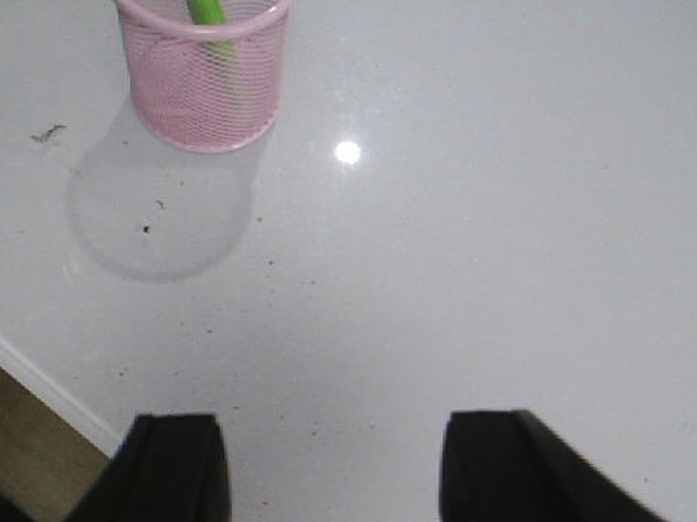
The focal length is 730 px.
The spot at (660, 272) has a depth from the camera of 0.41 m.
Ranking the spot at (124, 507) and the spot at (593, 108) by depth, the farther comes out as the spot at (593, 108).
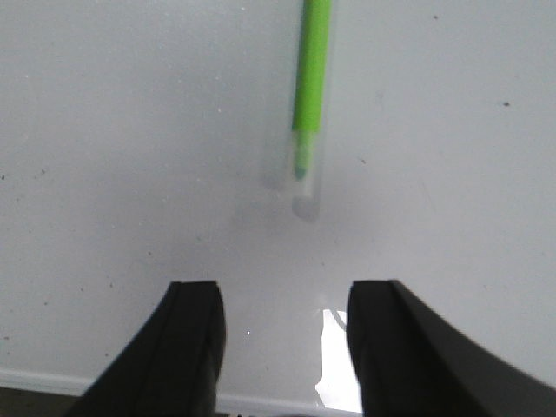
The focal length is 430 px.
The spot at (372, 238) has a depth from the camera of 0.25 m.
Ranking the spot at (43, 255) and the spot at (95, 403) by depth, the farther comes out as the spot at (43, 255).
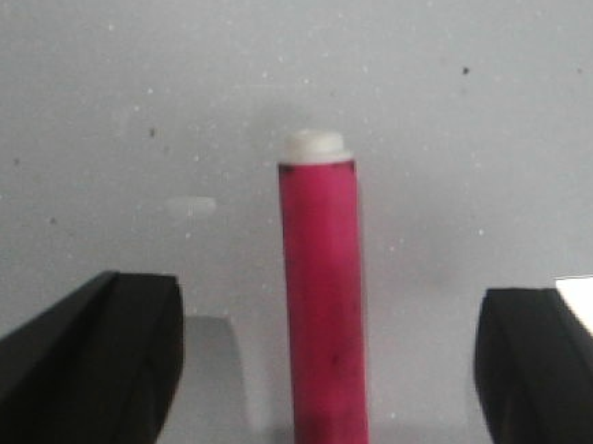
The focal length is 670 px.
The spot at (226, 17) has a depth from the camera of 0.15 m.
Ranking the spot at (133, 421) and the spot at (170, 228) by depth, the farther comes out as the spot at (170, 228).
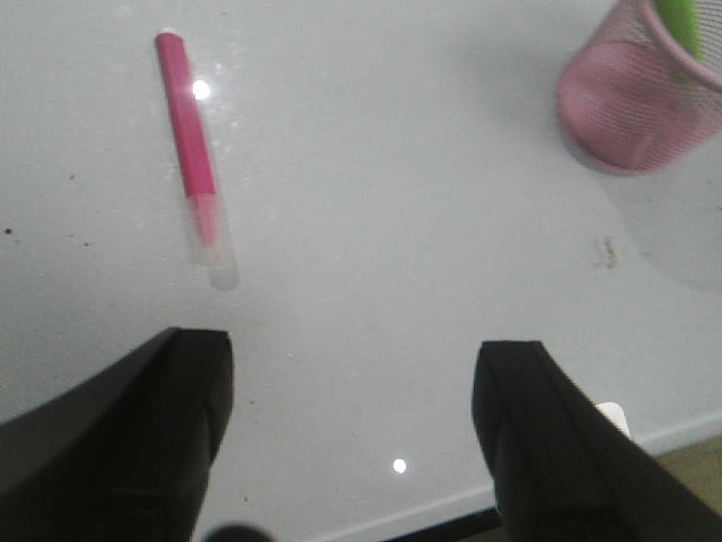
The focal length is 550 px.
The spot at (1, 429) has a depth from the camera of 0.08 m.
Ranking the spot at (407, 433) and the spot at (564, 483) by depth, the farther comes out as the spot at (407, 433).
